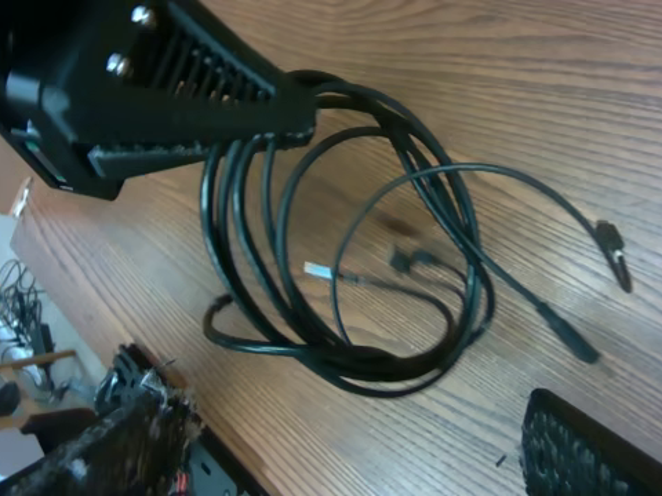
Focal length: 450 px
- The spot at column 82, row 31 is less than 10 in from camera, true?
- yes
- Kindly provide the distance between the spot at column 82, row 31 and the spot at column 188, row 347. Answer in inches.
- 17.5 in
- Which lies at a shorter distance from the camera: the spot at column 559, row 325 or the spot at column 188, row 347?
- the spot at column 559, row 325
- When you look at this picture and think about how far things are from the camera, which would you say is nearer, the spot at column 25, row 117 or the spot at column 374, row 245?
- the spot at column 25, row 117
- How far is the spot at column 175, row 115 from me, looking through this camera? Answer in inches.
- 5.7 in
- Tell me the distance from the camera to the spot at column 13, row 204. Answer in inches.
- 31.6 in
